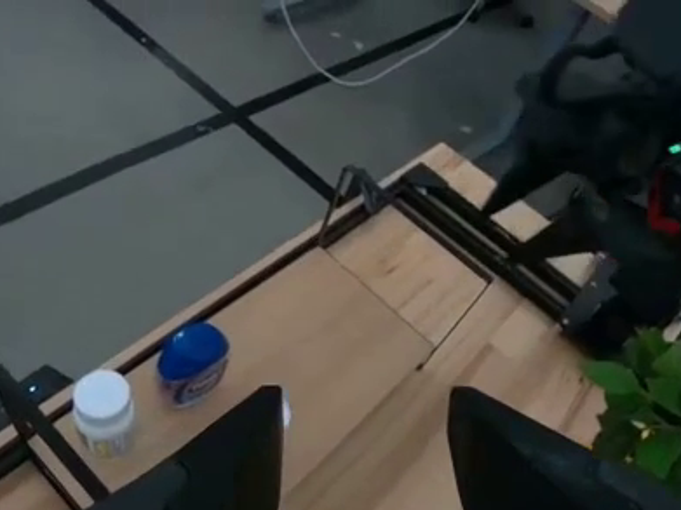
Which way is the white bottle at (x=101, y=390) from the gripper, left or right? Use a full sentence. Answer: Relative to the end effector, the white bottle at (x=101, y=390) falls on the left.
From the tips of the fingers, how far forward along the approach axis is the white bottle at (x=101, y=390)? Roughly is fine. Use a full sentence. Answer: Along the tool axis, the white bottle at (x=101, y=390) sits beyond the tool tip by 31 cm.
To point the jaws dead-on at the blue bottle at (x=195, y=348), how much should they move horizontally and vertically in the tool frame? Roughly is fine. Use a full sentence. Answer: It's 12 cm to the left and 14 cm down in the gripper's frame.
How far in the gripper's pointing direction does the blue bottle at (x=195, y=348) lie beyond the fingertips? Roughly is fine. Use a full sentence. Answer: Depth-wise, along the approach, the blue bottle at (x=195, y=348) lies in front of the fingers by 36 cm.
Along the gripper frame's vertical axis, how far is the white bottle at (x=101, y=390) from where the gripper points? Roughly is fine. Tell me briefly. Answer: It's 15 cm down in the gripper's frame.
